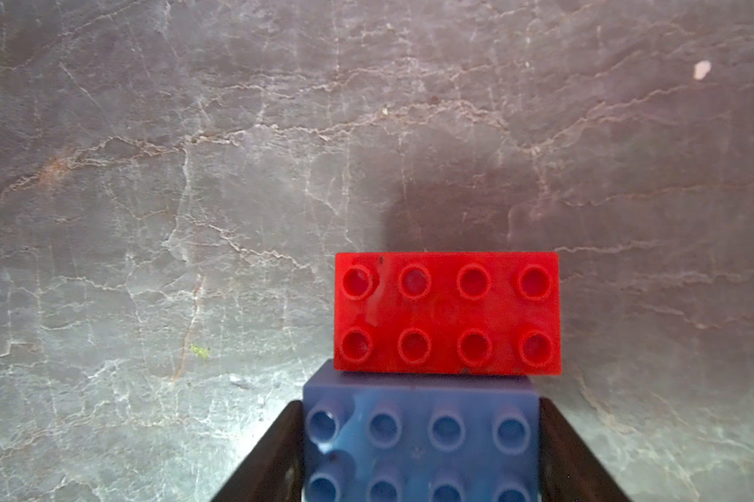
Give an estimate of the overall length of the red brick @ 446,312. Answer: 63 millimetres
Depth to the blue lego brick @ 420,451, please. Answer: 85 millimetres
